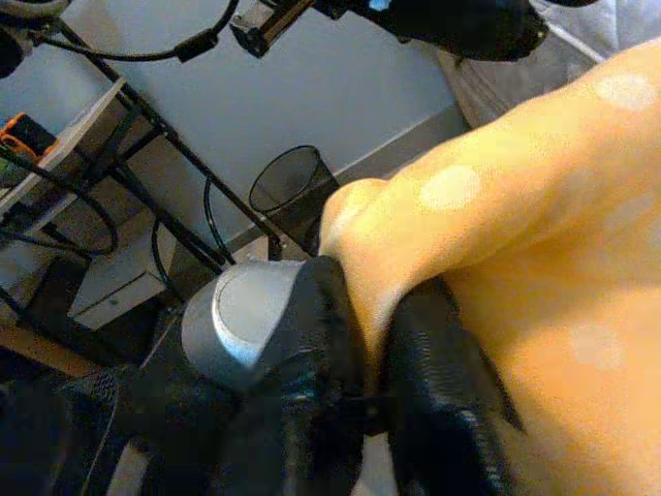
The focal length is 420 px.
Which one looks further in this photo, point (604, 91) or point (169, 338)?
point (169, 338)

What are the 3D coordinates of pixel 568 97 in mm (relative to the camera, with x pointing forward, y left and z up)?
(91, -52, 32)

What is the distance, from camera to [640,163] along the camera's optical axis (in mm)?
87

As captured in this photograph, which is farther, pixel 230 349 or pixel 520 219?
pixel 230 349

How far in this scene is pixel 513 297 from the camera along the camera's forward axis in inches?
3.63

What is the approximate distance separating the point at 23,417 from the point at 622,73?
0.891 ft

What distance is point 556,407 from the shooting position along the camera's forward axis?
0.084m

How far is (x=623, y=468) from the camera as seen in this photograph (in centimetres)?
7.6

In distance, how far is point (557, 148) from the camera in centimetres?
8.0

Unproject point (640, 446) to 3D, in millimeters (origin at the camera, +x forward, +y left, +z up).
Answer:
(78, -57, -37)

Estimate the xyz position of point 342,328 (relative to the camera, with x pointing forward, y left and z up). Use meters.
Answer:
(0.064, -0.002, -0.013)

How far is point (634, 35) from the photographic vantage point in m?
0.387

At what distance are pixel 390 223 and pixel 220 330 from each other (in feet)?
0.681

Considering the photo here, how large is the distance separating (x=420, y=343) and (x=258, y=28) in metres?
0.129

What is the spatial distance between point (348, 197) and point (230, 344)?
186mm

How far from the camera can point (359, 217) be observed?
0.264 ft

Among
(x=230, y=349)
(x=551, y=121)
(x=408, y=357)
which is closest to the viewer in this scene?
(x=408, y=357)

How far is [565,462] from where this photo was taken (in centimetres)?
7.8

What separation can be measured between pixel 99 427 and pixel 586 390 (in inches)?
9.42

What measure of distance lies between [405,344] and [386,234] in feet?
0.067

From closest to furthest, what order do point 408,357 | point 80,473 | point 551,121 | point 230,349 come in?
point 408,357
point 551,121
point 80,473
point 230,349

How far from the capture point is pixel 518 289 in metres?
0.093

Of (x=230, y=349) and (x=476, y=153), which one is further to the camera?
(x=230, y=349)
